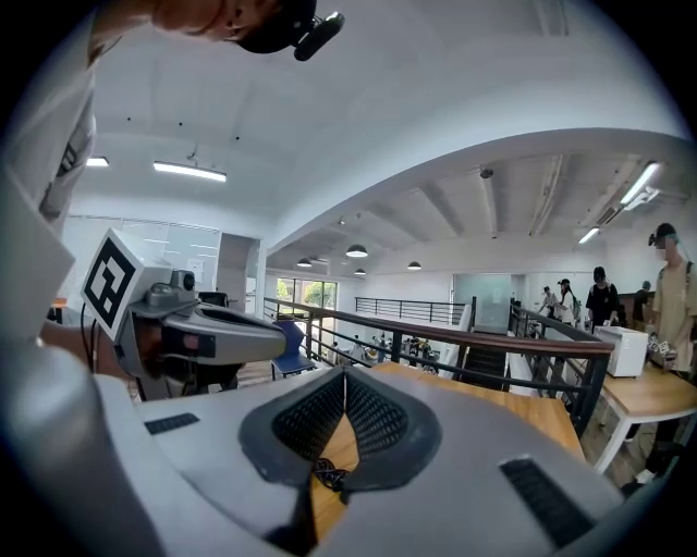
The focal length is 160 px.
Is the distance from the camera to the spot at pixel (327, 240) smaller than the distance from the camera to the spot at pixel (345, 220)? (Y/N) -> N.
Is the spot at pixel (354, 153) more remote from the camera than the spot at pixel (412, 296)? (Y/N) -> N.
Give me the depth of the spot at pixel (309, 244). Tell me briefly. -> Maybe 20.6 feet.
distance from camera to the spot at pixel (480, 310)? Tell me briefly. -> 16.6 feet, roughly.
Give an estimate of the distance between the spot at pixel (327, 240) and the spot at pixel (394, 181). Tell me briefly. -> About 17.2 feet, straight-line.
need distance the spot at pixel (480, 310) to the spot at pixel (354, 153)
Tell me briefly. -> It's about 21.2 feet.
What's the distance to the spot at pixel (394, 181) from the camera position? Tell me briefly. -> Its depth is about 3.9 feet.
How far is the spot at pixel (309, 244) located from the spot at pixel (345, 220)? Tell me briefly. -> I get 7.0 feet.
